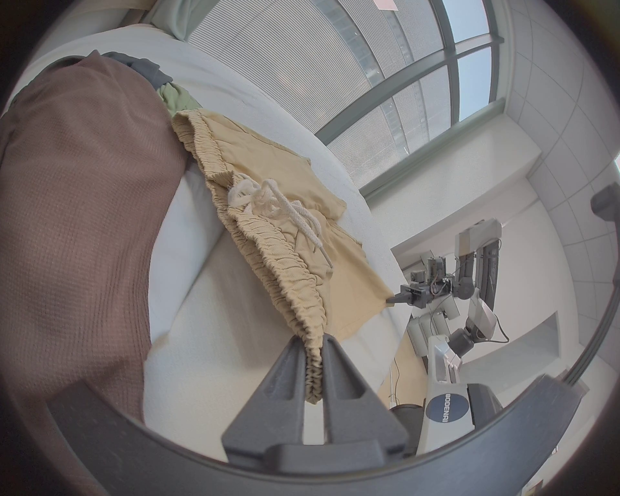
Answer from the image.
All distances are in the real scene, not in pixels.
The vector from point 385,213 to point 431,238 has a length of 0.94 meters.
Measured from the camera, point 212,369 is 0.10 meters away.
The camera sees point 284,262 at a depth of 0.10 meters.
